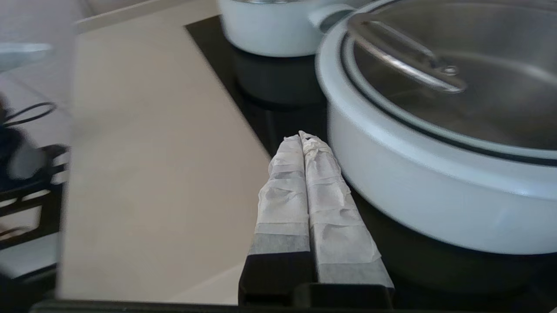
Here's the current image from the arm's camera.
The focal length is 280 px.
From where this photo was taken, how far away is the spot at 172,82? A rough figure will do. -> roughly 53 cm
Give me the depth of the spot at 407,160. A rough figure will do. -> roughly 22 cm
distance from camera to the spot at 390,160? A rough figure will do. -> roughly 24 cm
